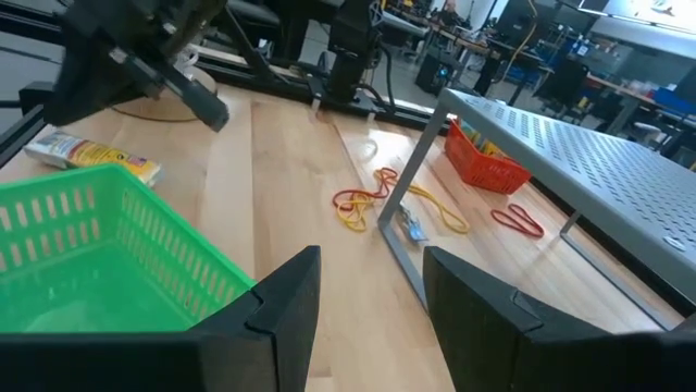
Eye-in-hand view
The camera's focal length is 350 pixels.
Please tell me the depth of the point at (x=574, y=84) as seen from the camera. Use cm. 379.0
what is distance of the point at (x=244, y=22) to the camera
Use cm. 85.2
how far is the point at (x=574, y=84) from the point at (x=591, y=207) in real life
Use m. 4.470
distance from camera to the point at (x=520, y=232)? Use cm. 48.7
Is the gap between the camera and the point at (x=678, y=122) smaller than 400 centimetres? Yes
